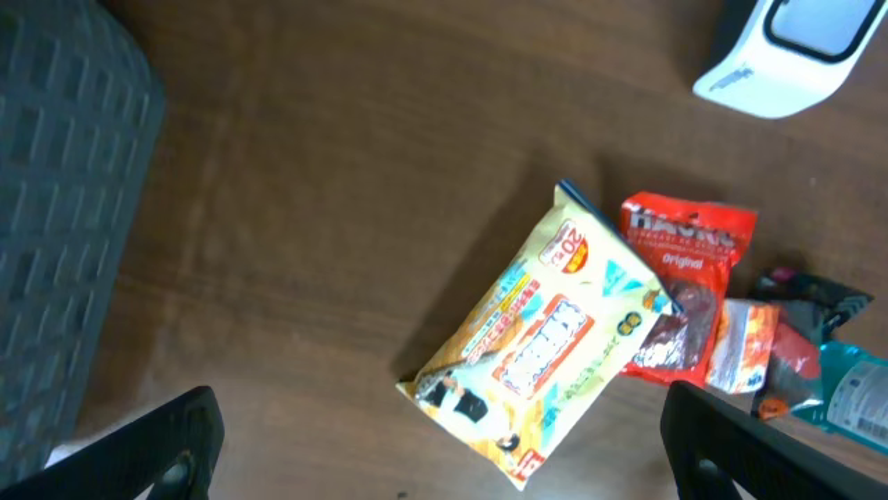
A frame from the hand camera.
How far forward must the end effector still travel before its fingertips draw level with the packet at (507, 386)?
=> The packet at (507, 386) is 19.6 centimeters ahead.
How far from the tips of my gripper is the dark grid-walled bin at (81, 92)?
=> Something like 27.4 centimeters.
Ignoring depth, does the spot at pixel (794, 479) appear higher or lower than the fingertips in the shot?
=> In the shot, the spot at pixel (794, 479) appears lower than the fingertips.
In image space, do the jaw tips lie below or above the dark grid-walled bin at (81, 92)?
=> In the picture, the jaw tips are below the dark grid-walled bin at (81, 92).
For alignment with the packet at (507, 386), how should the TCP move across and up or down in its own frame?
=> Go 4.8 centimeters right and 17.5 centimeters down.
